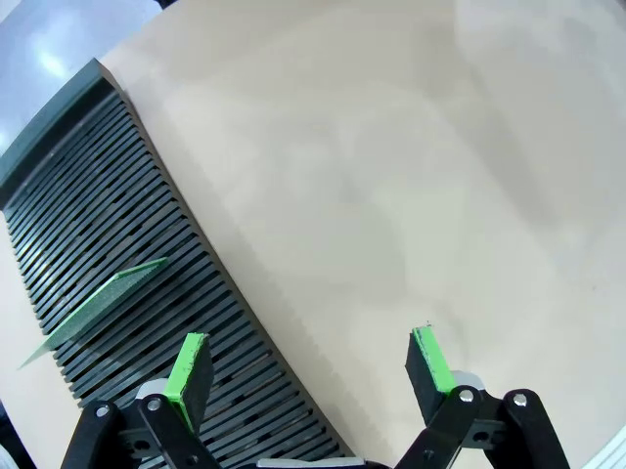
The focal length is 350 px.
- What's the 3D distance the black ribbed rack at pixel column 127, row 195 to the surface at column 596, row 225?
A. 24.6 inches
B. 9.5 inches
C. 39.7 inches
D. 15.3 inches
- D.
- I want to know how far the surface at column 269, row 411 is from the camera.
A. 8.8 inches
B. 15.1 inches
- A.
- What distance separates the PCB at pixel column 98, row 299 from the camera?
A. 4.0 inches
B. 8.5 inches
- B.
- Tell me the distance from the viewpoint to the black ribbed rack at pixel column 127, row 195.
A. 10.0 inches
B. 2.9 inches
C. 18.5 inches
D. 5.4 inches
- A.
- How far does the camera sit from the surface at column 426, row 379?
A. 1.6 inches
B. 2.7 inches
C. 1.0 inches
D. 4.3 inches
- D.
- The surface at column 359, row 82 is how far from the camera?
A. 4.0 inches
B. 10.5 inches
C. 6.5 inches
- B.
